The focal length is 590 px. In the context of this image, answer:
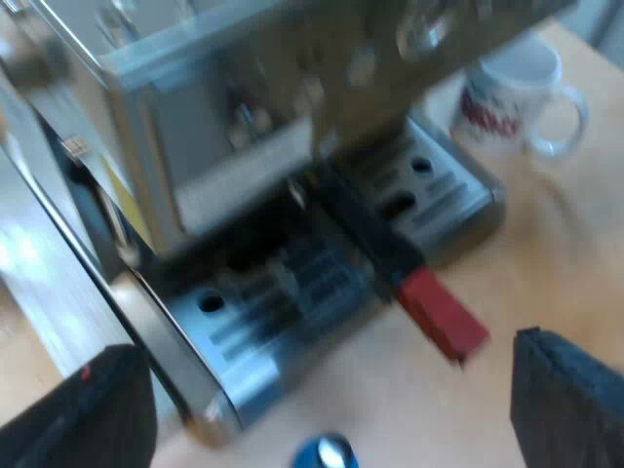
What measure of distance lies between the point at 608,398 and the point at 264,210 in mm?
405

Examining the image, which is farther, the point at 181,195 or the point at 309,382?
the point at 309,382

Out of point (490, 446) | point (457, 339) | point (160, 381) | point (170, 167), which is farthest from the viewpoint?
point (490, 446)

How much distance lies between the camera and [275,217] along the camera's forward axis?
1.561ft

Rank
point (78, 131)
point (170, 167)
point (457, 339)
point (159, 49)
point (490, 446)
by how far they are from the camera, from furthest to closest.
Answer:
point (490, 446) > point (457, 339) > point (78, 131) > point (170, 167) > point (159, 49)

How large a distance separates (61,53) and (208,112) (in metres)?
0.050

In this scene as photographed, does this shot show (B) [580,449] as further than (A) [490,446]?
No

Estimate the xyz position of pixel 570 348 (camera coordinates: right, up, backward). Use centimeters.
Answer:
(4.4, -1.8, -10.5)

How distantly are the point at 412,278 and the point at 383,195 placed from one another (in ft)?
0.691

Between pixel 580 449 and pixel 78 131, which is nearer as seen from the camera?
pixel 580 449

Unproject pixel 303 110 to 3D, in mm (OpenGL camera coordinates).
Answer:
(-7, 58, -248)

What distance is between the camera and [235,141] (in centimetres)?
23.2

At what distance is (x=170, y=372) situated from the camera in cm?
40.6

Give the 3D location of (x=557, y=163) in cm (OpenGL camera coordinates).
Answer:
(24.5, 8.8, -61.5)

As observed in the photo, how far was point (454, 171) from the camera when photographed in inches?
20.43

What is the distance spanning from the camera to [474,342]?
0.921ft

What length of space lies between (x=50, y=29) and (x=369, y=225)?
0.561 ft

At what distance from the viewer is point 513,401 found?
121mm

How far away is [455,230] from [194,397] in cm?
24.4

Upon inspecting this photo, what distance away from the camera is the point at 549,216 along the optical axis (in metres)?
0.576

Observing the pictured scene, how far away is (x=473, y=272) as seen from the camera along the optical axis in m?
0.533

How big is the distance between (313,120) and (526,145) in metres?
0.413

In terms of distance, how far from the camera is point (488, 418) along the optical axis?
463 millimetres
